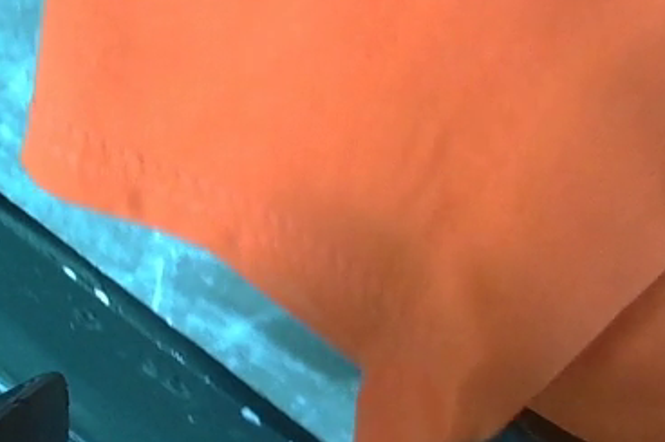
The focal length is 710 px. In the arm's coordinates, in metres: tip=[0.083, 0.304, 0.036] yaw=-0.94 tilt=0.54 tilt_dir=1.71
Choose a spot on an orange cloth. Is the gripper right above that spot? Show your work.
Orange cloth: at (503, 123)
Going straight down, the gripper lands at: (310, 325)
Offset right in the picture: about 0.037 m
Offset up in the picture: about 0.058 m
Picture right, in the arm's axes = (cos(yaw), sin(yaw)) = (cos(-0.94), sin(-0.94)) = (0.590, -0.808)
Picture up, in the arm's axes = (-sin(yaw), cos(yaw)) = (0.808, 0.590)
Move = offset right * picture right + offset up * picture up = 0.037 * (0.590, -0.808) + 0.058 * (0.808, 0.590) = (0.069, 0.004) m
Goal = tip + move = (0.083, 0.304) + (0.069, 0.004) = (0.152, 0.308) m
Length of the move = sqrt(0.069^2 + 0.004^2) = 0.069 m
Lined up (within 0.02 m)? 0.069 >= 0.02, so no
